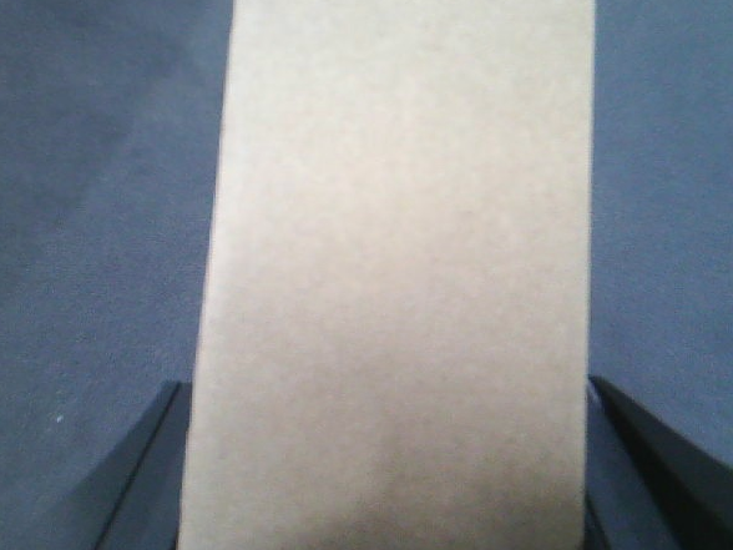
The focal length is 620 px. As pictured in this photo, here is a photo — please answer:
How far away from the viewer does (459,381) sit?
0.078 metres

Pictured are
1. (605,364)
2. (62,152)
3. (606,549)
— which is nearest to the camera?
(606,549)

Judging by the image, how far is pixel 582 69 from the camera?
81mm

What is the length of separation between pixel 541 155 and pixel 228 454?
2.18 inches

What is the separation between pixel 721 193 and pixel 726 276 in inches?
2.75

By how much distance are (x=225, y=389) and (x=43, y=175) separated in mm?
406

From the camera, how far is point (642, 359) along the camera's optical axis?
1.133 feet

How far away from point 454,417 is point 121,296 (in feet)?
1.058

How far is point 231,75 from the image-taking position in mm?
83

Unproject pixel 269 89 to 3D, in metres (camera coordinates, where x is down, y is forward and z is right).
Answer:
(-0.025, 0.082, -0.013)

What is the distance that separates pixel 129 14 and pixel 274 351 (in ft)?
1.782

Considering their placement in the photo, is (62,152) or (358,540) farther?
(62,152)

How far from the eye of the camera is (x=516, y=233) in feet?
0.259

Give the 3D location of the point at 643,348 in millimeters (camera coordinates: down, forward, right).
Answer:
(41, 347, 156)

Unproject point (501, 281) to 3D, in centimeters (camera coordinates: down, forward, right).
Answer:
(0.1, 7.9, 1.7)

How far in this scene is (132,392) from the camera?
0.327 m

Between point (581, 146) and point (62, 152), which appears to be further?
point (62, 152)

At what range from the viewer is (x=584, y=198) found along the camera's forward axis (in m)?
0.080

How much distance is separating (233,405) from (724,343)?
0.344 m

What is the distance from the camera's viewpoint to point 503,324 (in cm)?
7.8

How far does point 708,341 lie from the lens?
347 mm

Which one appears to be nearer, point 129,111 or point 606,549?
point 606,549

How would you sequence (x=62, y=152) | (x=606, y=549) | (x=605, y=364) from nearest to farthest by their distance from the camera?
(x=606, y=549) → (x=605, y=364) → (x=62, y=152)
